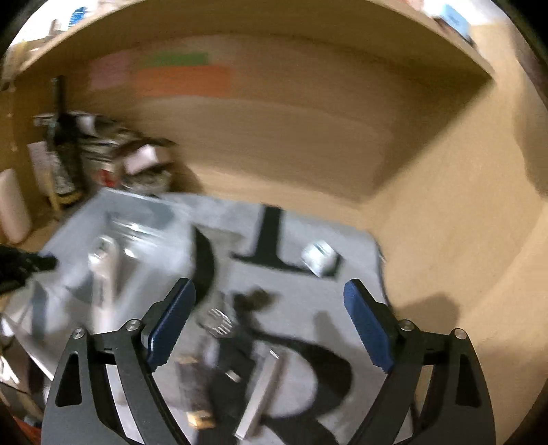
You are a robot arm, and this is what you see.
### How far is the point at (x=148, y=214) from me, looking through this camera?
27.0 cm from the camera.

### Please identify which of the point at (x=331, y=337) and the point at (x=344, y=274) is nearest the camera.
Going with the point at (x=331, y=337).

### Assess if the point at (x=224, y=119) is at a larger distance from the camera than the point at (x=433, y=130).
Yes.

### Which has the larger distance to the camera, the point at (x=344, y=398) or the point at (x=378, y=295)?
The point at (x=378, y=295) is more distant.

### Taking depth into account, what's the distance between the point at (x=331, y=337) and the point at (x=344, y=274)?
Approximately 11.1 cm.

